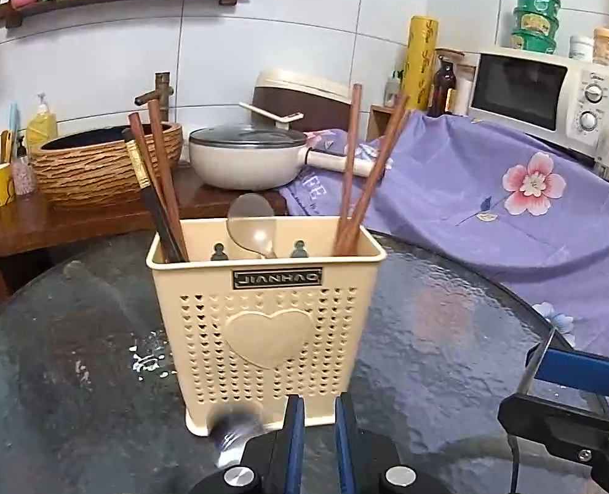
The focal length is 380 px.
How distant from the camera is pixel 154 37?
956 mm

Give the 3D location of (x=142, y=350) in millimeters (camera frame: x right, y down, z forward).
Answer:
(-172, 103, 360)

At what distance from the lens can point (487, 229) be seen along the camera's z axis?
2.548ft

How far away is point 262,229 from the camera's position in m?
0.261

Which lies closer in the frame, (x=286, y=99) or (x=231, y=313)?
(x=231, y=313)

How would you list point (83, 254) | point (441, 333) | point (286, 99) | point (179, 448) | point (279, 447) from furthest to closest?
point (286, 99) → point (83, 254) → point (441, 333) → point (179, 448) → point (279, 447)

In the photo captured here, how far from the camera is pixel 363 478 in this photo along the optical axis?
7.4 centimetres

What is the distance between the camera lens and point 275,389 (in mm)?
264

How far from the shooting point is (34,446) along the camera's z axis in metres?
0.227

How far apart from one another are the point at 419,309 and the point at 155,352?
0.322 m

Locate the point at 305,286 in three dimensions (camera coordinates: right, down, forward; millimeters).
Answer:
(1, 23, 225)

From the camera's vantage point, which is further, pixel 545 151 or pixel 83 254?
pixel 545 151

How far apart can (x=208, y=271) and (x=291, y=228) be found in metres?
0.090

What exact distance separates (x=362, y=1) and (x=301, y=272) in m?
1.320

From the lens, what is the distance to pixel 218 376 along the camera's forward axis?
248 millimetres

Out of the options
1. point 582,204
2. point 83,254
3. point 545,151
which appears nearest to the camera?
point 83,254

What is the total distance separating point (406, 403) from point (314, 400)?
98 mm

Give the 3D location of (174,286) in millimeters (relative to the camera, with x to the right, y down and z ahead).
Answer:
(-75, 21, 208)

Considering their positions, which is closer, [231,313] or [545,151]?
[231,313]

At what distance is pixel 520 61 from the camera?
838 mm

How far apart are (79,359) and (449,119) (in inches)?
42.20

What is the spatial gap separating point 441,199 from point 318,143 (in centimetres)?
33.3

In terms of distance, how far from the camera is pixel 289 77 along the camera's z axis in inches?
38.80
